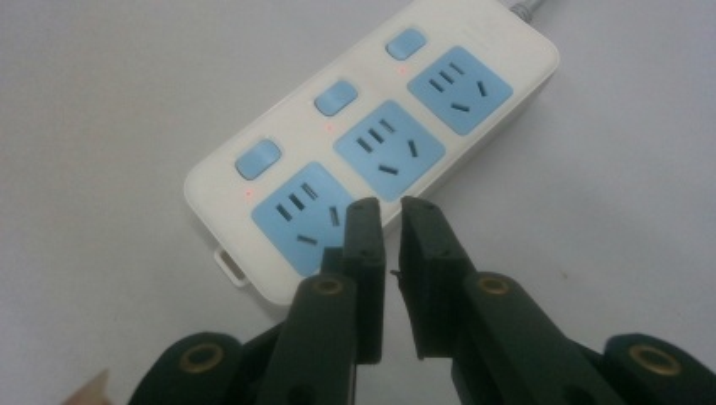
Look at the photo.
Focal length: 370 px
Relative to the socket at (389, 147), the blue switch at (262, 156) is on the left in the image.
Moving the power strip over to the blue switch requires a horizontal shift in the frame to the left.
